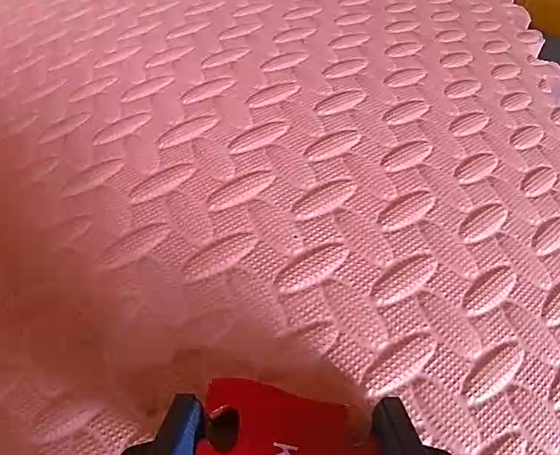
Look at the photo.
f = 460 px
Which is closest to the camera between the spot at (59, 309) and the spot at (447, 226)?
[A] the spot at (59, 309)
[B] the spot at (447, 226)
[A]
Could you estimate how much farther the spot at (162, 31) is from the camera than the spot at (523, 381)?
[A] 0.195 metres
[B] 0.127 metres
[B]
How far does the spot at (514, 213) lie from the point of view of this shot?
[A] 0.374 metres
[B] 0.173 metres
[B]
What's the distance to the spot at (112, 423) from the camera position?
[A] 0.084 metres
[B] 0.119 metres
[B]
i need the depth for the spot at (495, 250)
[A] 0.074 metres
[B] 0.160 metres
[B]
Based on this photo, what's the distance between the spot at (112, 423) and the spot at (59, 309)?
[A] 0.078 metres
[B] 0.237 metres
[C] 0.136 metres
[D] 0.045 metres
[D]
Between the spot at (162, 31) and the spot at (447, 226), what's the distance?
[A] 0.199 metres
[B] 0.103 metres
[A]
